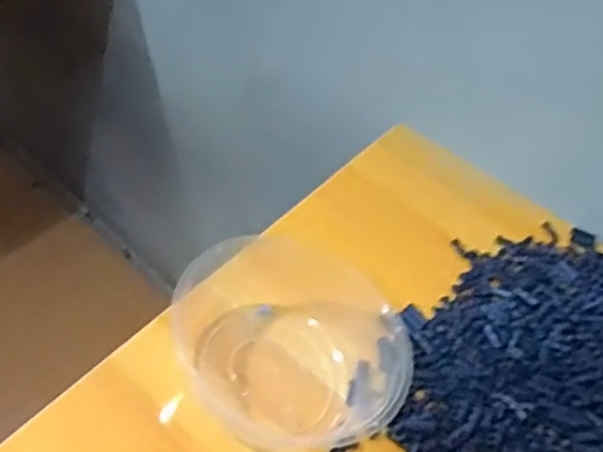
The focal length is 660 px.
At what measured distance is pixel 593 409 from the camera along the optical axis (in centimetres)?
48.6

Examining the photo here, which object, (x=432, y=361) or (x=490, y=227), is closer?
(x=432, y=361)

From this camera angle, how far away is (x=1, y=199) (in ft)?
3.45

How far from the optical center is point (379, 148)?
645 mm

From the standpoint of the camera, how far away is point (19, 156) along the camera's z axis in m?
1.06

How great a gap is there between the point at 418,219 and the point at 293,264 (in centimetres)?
13.1

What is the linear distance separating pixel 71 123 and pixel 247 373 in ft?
2.50

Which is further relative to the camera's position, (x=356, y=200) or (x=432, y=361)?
(x=356, y=200)

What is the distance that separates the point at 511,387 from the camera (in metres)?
0.48

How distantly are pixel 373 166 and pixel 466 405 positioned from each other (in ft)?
0.77

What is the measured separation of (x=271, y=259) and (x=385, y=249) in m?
0.10

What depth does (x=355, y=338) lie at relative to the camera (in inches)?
18.87

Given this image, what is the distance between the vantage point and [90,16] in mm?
973

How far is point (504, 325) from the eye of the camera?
20.61 inches

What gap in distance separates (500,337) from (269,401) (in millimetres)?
177

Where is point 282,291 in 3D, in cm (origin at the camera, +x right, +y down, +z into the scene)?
(-1.7, 4.7, 48.8)

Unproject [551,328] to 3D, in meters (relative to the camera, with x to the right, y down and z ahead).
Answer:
(0.167, 0.072, 0.530)

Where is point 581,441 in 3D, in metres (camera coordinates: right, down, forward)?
(0.165, 0.133, 0.471)

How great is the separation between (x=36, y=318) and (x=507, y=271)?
792mm

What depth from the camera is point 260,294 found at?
0.48 meters
